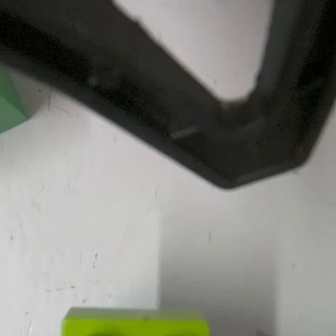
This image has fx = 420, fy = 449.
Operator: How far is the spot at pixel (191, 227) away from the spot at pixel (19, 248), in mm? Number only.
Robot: 57
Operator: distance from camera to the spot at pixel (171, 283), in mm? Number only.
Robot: 134
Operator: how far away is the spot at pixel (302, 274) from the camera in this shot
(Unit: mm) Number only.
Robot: 139
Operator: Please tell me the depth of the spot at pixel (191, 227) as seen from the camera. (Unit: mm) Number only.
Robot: 137
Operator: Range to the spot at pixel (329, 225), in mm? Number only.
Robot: 141
